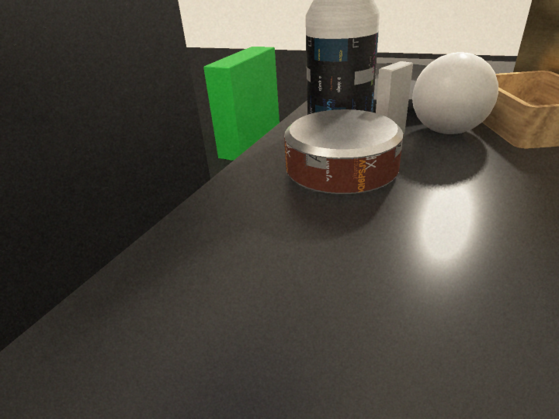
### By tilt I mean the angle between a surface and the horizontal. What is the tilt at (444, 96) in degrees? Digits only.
77

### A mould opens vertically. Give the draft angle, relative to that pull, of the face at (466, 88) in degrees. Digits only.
26

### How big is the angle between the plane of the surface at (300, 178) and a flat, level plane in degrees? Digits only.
90

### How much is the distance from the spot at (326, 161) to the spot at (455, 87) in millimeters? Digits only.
133

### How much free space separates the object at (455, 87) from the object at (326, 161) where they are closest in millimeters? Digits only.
46

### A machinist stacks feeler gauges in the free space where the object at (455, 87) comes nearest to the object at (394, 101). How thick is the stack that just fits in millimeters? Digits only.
5

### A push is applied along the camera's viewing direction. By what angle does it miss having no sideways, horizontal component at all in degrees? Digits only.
57

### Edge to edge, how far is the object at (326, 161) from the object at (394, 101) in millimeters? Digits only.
18

